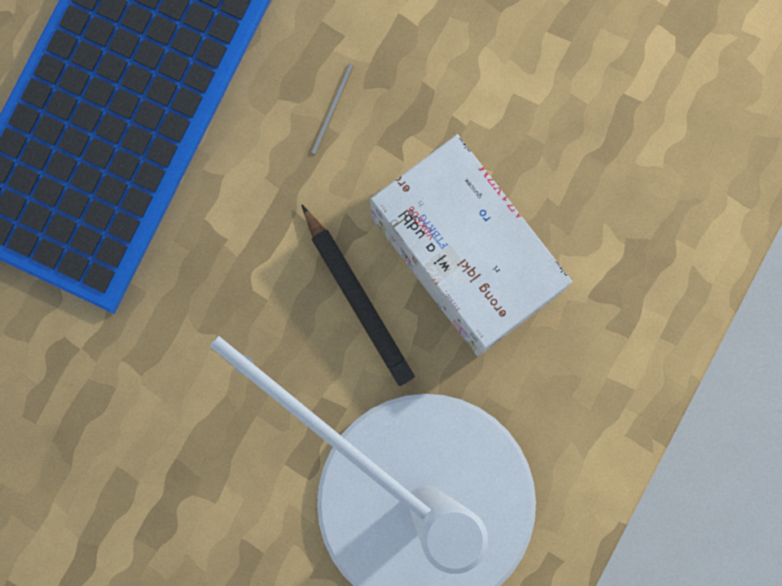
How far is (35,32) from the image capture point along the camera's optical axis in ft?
3.15

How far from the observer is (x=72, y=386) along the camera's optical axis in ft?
3.06

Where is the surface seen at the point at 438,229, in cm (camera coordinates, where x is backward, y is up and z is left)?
(-86.9, 4.0, -3.0)

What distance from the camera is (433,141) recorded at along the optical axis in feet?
3.12

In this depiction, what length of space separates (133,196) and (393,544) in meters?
0.29

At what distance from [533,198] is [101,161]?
0.29 m

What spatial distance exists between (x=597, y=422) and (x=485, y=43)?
273 mm

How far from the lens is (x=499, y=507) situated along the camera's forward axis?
0.91 metres

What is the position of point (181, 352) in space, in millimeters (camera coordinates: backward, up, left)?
(-934, -40, 142)

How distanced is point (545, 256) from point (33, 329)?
349mm

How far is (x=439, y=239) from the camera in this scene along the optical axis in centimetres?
86.8

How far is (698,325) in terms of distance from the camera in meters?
0.94

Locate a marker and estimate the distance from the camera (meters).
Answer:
(358,300), 0.925 meters

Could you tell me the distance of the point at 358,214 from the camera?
3.102 ft

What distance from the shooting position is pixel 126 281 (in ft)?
3.04
